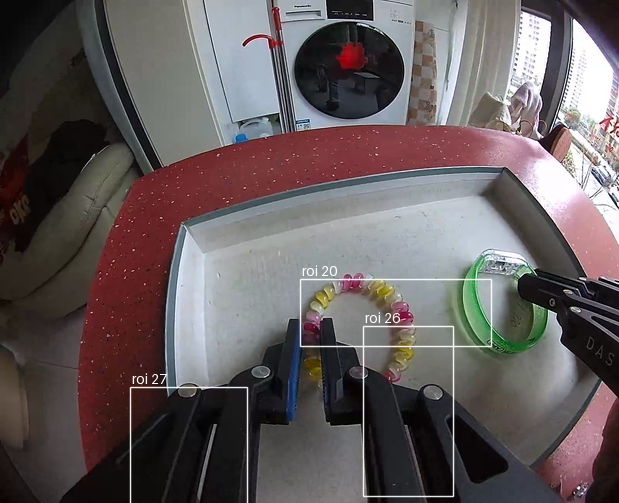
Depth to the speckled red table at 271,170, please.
23.0 centimeters
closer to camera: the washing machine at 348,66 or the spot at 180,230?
The spot at 180,230
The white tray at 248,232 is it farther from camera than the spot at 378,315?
Yes
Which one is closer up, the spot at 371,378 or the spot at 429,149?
The spot at 371,378
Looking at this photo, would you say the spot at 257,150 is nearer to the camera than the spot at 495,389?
No
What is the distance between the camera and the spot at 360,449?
9.4 centimeters
